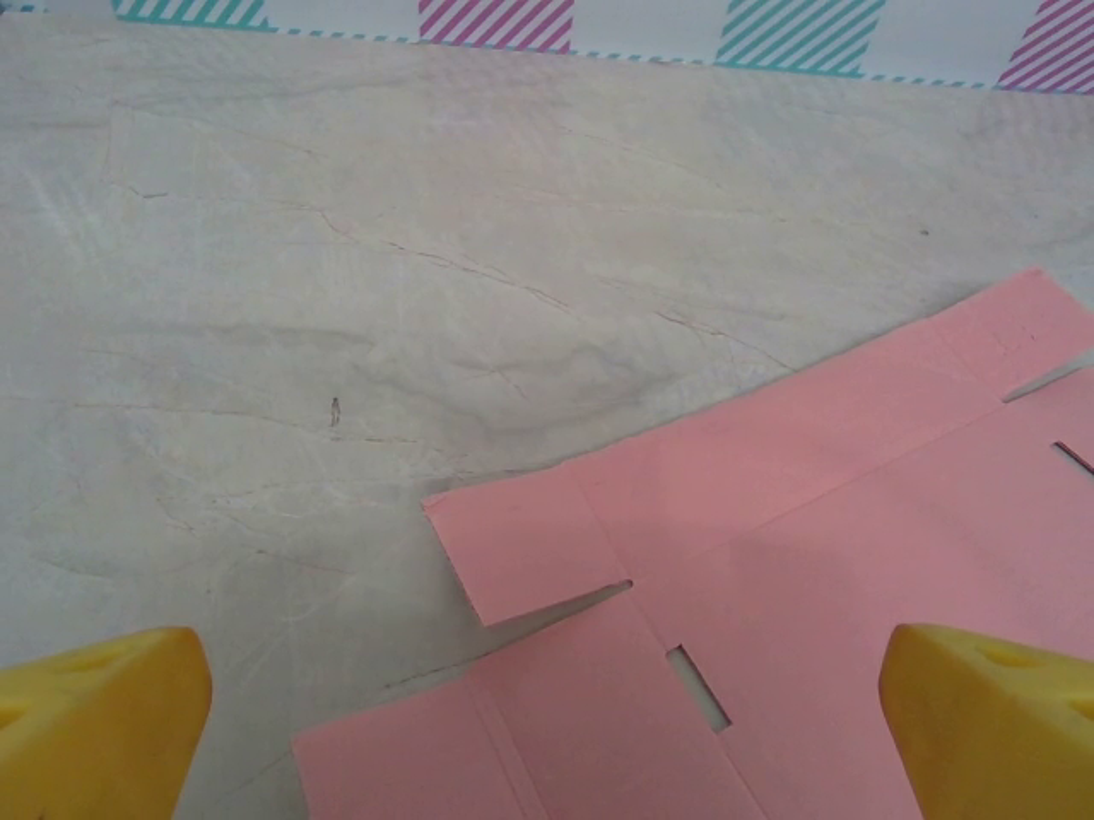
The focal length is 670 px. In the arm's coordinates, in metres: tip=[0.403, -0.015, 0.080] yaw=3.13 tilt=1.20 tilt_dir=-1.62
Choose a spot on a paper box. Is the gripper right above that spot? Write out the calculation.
Paper box: at (821, 564)
Going straight down, the gripper lands at: (515, 782)
Gap right in the picture ≈ 0.079 m
Gap up in the picture ≈ 0.053 m
Picture right, in the arm's axes = (cos(yaw), sin(yaw)) = (cos(3.13), sin(3.13)) = (-1.000, 0.012)
Picture up, in the arm's axes = (-sin(yaw), cos(yaw)) = (-0.012, -1.000)
Move = gap right · picture right + gap up · picture up = 0.079 · (-1.000, 0.012) + 0.053 · (-0.012, -1.000) = (-0.080, -0.052) m
New position = tip + move = (0.403, -0.015) + (-0.080, -0.052) = (0.323, -0.067) m
Length of the move = √((-0.080)² + (-0.052)²) = 0.095 m
Lined up (within 0.02 m)? 0.095 ≥ 0.02, so no
